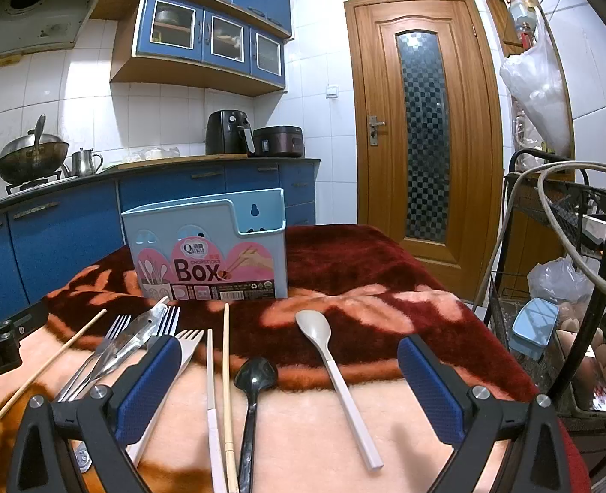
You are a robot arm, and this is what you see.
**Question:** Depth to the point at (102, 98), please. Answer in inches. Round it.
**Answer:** It's roughly 34 in from the lens.

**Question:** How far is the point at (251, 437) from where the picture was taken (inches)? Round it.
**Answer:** About 4 in.

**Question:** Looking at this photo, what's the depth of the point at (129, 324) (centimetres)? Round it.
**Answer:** Somewhere near 20 cm.

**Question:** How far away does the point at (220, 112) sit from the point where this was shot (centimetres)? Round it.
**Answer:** Roughly 121 cm from the viewpoint.

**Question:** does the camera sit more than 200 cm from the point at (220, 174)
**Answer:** No.

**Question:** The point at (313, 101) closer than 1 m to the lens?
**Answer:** No.

